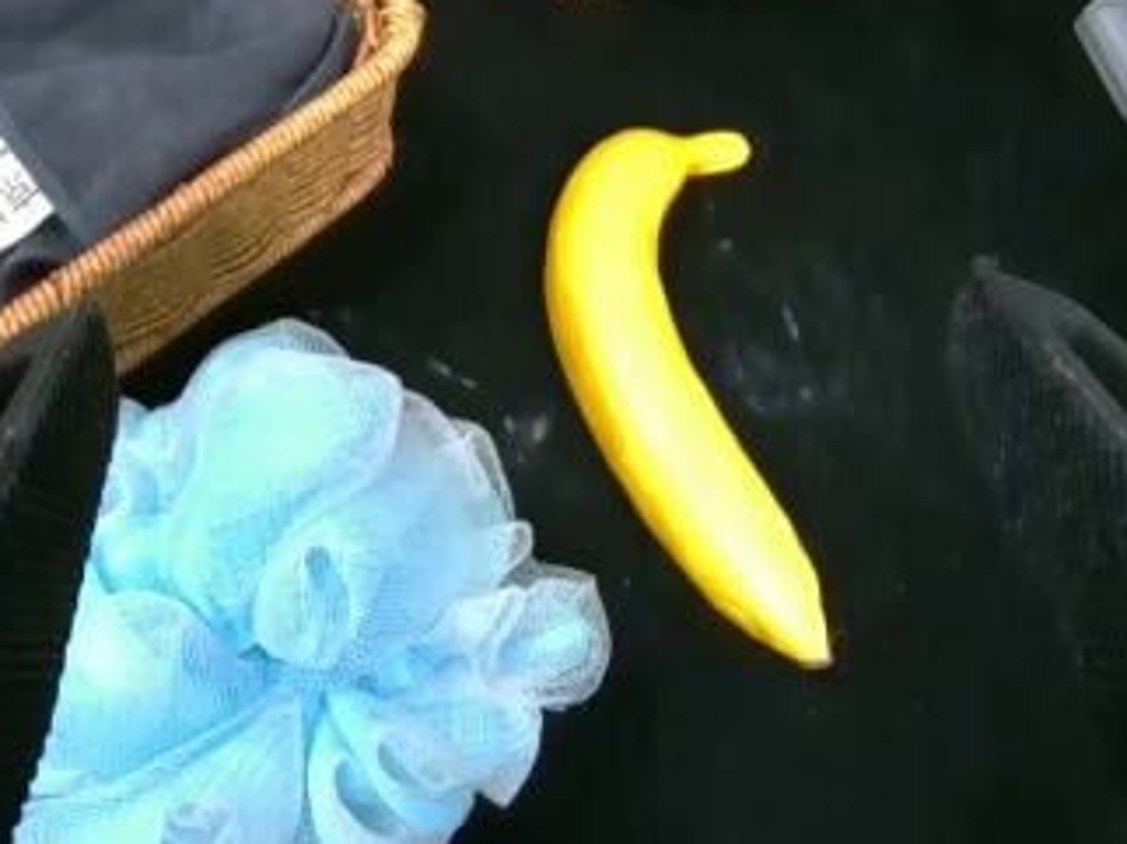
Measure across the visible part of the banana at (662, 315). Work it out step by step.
True size ~ 15.5 cm
Endpoints: (631, 130), (709, 597)
Apparent size = sqrt((709 - 631)**2 + (597 - 130)**2) = 473 px
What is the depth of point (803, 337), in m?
0.388
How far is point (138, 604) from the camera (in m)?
0.217
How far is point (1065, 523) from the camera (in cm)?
9.9
